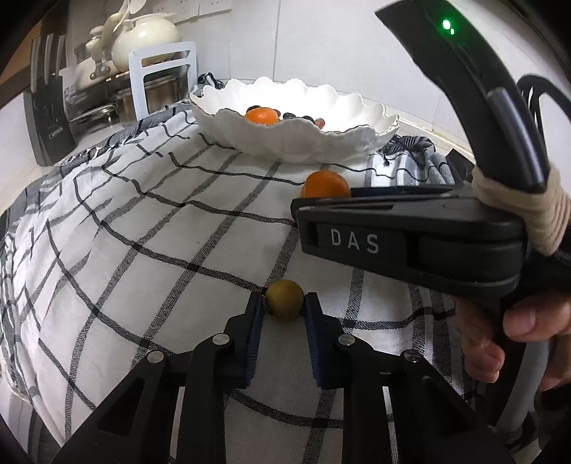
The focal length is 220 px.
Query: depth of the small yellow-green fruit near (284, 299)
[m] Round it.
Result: ~0.12 meters
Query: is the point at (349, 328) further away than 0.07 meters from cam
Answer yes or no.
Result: yes
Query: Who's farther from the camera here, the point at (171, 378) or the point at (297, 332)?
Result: the point at (297, 332)
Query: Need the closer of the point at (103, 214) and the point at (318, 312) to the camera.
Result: the point at (318, 312)
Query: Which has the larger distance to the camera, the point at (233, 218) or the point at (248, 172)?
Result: the point at (248, 172)
